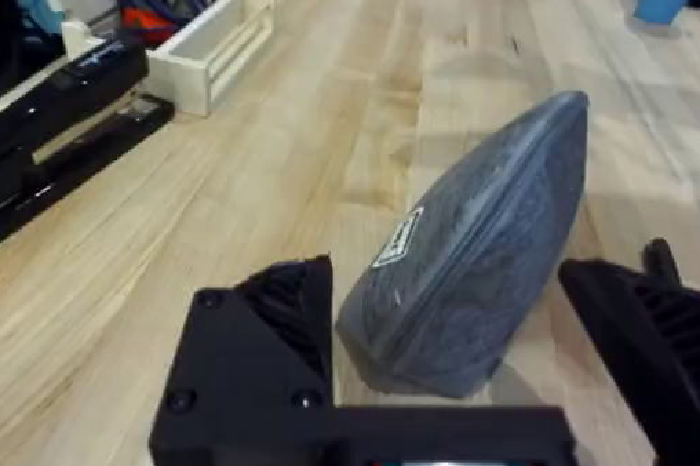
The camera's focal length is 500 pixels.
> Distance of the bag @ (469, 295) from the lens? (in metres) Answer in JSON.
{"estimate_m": 0.21}
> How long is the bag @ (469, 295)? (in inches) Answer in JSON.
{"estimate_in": 8}
